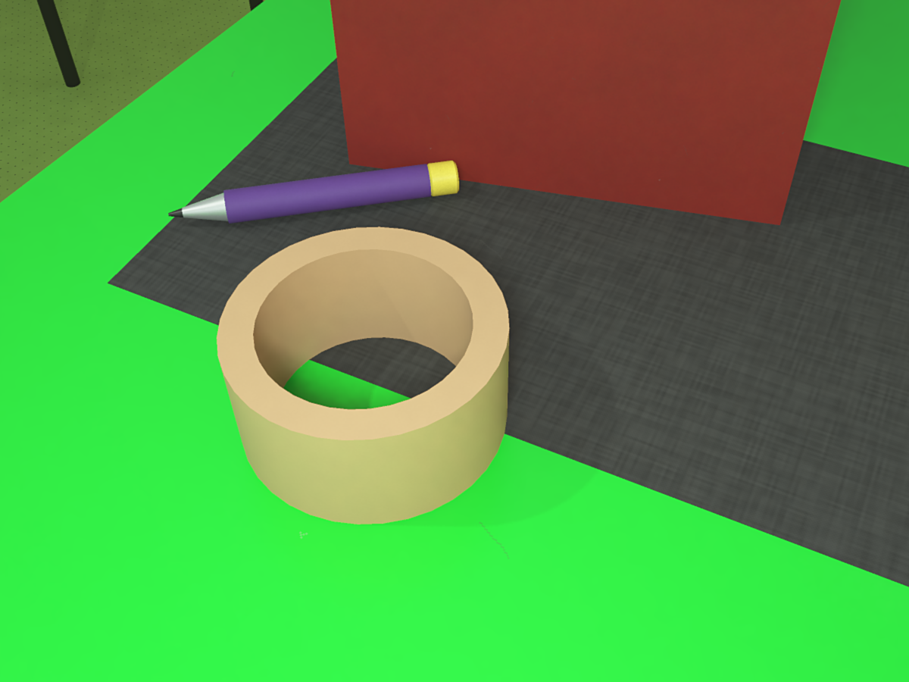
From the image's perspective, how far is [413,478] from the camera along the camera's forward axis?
35.1 centimetres

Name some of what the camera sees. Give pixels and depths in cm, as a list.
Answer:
- marker (326,193): 46.8 cm

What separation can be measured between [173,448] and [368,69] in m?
0.185

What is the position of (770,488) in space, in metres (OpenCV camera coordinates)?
(0.112, 0.052, 0.372)

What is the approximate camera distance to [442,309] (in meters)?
0.399

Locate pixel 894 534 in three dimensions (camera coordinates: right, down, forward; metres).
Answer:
(0.150, 0.066, 0.359)

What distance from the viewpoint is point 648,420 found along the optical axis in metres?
0.394

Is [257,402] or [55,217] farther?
[55,217]

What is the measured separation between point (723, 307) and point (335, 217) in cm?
17.5

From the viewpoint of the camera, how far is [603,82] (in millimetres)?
436

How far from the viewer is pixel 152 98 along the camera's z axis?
543 mm

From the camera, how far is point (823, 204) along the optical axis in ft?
1.557

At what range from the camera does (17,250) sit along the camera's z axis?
0.466 metres

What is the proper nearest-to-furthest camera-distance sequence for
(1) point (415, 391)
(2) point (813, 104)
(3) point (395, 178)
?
1. (1) point (415, 391)
2. (3) point (395, 178)
3. (2) point (813, 104)

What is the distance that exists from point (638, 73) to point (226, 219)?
189 millimetres

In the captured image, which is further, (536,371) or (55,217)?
(55,217)

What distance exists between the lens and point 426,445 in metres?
0.341

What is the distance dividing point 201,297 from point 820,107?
31.5cm
